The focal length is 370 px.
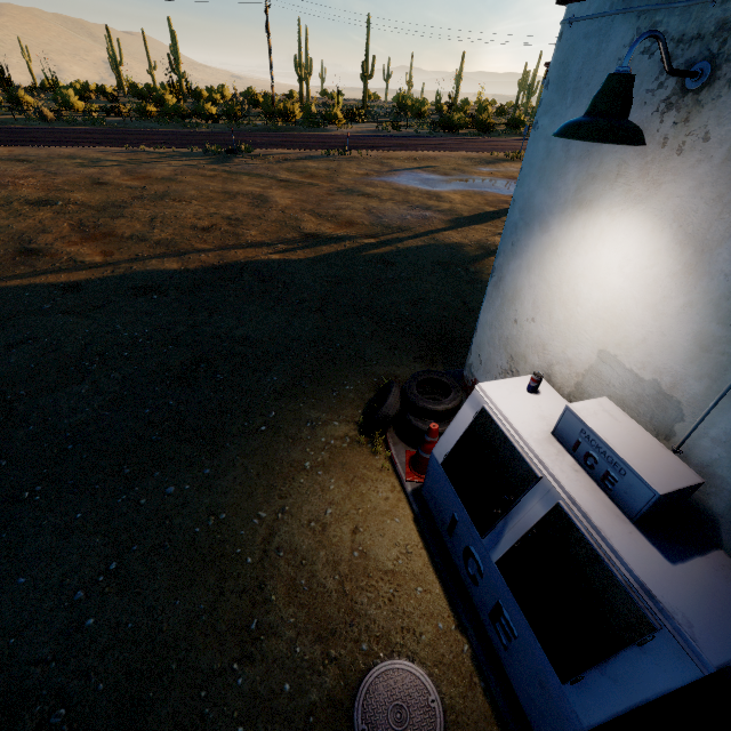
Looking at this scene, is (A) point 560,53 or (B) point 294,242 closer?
(A) point 560,53

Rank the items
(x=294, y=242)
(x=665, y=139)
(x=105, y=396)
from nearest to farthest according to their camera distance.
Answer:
(x=665, y=139) < (x=105, y=396) < (x=294, y=242)

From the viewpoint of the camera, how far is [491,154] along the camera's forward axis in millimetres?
24250

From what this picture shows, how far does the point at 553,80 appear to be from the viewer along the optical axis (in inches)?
109

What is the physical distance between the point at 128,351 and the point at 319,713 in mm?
5677

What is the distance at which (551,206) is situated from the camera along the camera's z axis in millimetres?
2926

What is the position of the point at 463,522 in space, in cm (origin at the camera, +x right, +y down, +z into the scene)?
(82, 133, 309)

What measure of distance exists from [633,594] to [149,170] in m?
20.9

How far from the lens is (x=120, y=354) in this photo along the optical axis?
5.99 meters

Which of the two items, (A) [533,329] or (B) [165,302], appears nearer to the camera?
(A) [533,329]

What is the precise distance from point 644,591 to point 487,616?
140 cm

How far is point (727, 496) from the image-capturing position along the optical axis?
202 cm

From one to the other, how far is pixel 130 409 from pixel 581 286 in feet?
18.3

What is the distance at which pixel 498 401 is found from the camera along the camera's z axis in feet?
9.66

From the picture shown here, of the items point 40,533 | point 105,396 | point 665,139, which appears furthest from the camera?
point 105,396

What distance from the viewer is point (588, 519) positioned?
2.17 metres

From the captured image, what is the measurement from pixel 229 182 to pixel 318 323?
1223cm

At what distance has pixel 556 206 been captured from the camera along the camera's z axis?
9.43ft

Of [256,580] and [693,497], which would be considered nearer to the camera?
[693,497]

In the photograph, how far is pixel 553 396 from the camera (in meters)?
3.03

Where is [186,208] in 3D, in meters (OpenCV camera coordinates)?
(-6.12, -5.38, 12.52)

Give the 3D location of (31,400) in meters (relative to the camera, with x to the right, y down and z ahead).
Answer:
(-4.71, 0.49, 5.15)

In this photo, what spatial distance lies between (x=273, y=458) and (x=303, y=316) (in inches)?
138
